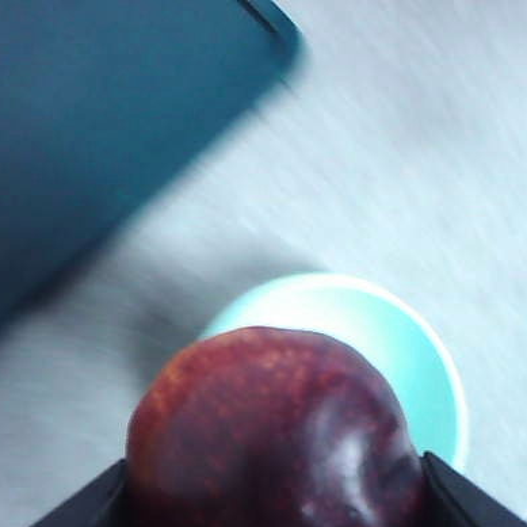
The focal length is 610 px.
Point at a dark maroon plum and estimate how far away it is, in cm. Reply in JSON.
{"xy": [277, 488], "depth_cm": 9.4}
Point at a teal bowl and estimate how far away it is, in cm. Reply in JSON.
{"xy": [343, 308], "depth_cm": 29.4}
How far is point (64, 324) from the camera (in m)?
0.290
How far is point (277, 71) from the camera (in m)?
0.340
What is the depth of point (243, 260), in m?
0.316
